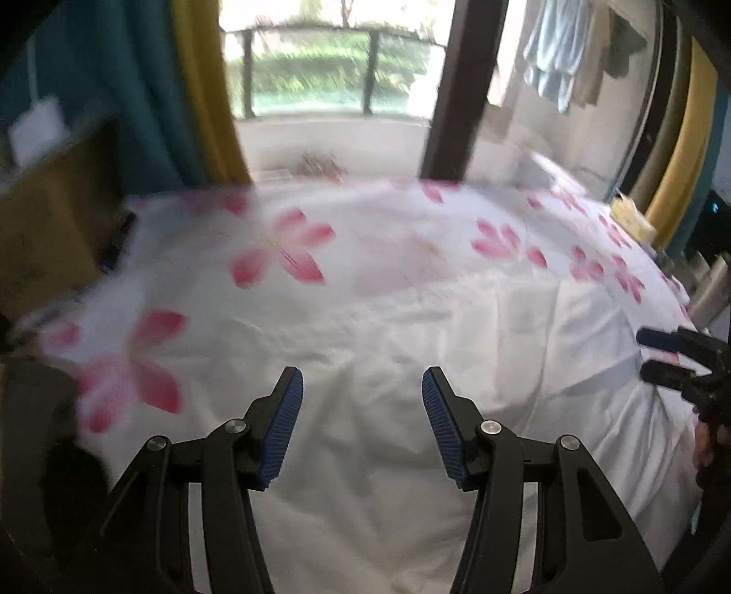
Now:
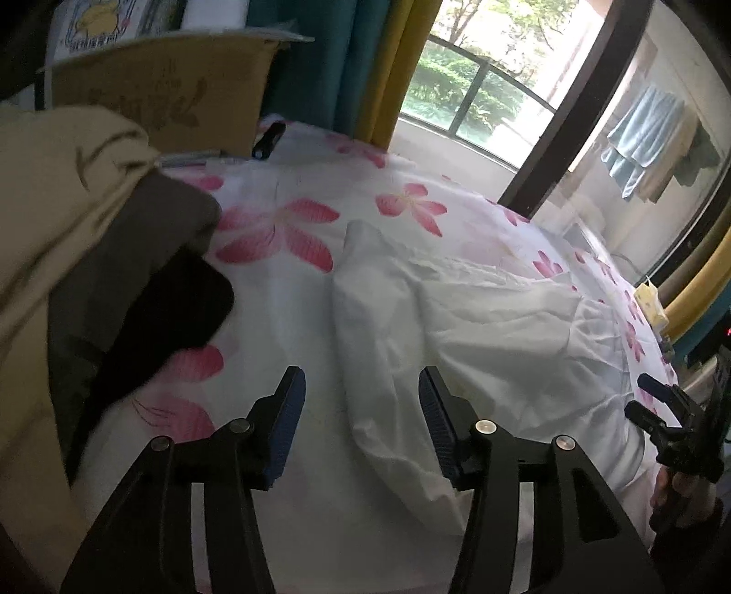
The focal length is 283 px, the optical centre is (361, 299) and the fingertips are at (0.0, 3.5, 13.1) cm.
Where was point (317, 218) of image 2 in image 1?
[163, 335]
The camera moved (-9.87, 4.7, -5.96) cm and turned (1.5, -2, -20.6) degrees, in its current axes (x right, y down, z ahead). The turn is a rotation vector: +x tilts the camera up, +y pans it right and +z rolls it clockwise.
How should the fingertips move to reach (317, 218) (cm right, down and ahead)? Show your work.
In image 1: (163, 335)
Lens distortion: too large to triangulate
Depth by eye ≈ 22.5 cm
Right of the camera ≈ -3.6 cm
Down from the camera ≈ -6.7 cm
From the fingertips = (right, down, depth) - fingertips = (-3.6, -6.7, 22.5) - (0.0, 3.5, 13.1) = (-3.6, -10.2, 9.4) cm
If I closed now, would that point be between the fingertips? no
